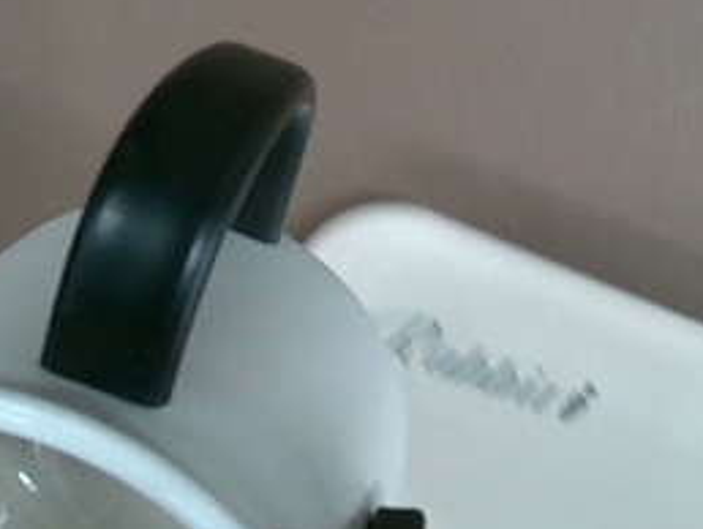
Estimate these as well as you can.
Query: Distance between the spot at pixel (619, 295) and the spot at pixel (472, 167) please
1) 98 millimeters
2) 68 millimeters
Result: 2
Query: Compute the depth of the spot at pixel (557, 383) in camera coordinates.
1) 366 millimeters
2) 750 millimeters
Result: 1
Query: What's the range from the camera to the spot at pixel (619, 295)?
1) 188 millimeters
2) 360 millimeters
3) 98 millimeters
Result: 2
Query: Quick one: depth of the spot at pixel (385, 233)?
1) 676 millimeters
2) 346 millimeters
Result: 2
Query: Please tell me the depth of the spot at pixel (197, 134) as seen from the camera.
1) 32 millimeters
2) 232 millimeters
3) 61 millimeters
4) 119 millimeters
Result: 4
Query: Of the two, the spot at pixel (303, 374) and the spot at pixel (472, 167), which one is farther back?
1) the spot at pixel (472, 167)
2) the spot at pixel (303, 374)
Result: 1
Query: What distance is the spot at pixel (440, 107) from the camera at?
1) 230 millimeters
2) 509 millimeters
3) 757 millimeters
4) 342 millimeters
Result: 4
